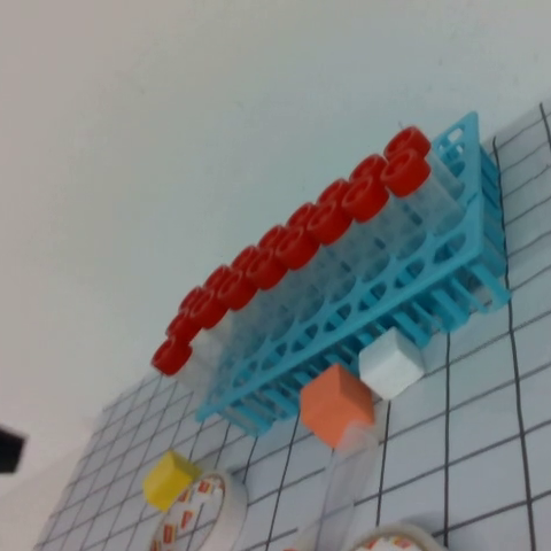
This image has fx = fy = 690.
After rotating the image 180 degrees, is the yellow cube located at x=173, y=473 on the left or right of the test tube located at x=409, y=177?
Right.

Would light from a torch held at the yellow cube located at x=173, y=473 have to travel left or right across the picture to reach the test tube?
Right.

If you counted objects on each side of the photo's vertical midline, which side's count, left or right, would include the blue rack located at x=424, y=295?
Right.

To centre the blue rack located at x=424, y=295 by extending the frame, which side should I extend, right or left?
Right.

